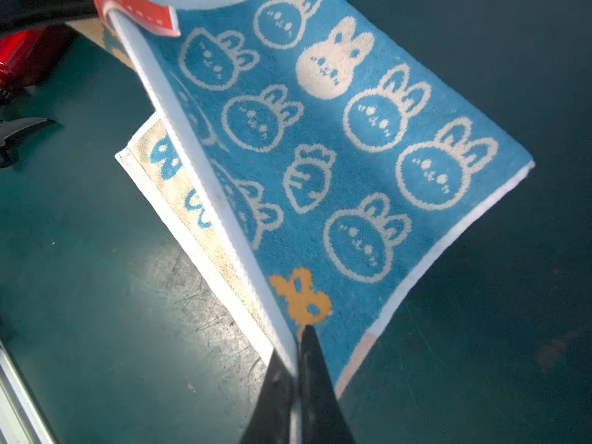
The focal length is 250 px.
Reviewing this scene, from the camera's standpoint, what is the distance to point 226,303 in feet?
0.685

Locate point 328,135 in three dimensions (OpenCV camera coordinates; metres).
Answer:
(0.025, -0.063, 0.190)

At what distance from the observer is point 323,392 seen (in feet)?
0.214

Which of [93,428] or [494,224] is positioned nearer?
[494,224]

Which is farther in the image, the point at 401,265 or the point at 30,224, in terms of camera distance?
the point at 30,224

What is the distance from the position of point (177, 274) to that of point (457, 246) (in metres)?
0.225

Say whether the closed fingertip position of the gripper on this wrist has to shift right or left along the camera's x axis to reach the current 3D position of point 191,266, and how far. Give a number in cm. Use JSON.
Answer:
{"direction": "left", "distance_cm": 8.6}

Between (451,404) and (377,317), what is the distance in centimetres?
8.4

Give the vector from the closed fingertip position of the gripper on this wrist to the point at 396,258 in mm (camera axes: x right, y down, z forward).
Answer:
(74, -21, 78)

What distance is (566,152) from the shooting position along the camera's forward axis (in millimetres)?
181

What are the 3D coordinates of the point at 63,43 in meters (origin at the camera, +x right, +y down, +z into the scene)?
(-0.265, -0.190, 0.257)

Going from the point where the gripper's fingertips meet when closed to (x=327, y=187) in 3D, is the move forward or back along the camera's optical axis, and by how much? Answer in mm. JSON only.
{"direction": "forward", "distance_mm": 84}

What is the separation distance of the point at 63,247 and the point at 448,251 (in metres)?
0.347

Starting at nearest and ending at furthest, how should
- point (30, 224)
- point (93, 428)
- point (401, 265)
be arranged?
point (401, 265)
point (93, 428)
point (30, 224)

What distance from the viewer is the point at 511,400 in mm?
177

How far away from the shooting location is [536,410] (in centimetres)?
17.4

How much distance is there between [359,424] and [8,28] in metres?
0.283

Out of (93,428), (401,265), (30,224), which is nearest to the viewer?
(401,265)

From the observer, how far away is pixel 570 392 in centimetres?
17.2

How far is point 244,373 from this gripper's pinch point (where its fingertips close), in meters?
0.131

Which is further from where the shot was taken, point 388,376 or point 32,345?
point 32,345

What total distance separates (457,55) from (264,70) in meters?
0.154

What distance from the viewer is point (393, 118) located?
188mm

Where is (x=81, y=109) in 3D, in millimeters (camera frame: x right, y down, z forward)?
(-233, -114, 250)

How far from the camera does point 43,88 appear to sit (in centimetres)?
26.1

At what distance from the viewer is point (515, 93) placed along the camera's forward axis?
18.8 centimetres

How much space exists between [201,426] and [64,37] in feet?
1.299
